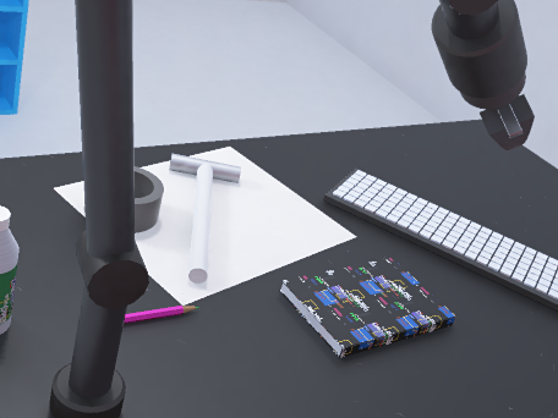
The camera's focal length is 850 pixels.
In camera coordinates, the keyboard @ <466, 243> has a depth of 1.32 m.
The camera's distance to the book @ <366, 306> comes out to 1.12 m.
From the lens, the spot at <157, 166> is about 1.32 m away.
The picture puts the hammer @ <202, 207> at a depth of 1.21 m.
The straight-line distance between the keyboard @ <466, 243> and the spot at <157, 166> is 0.50 m.
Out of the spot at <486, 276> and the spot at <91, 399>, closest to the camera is the spot at <91, 399>.
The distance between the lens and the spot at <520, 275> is 1.28 m.
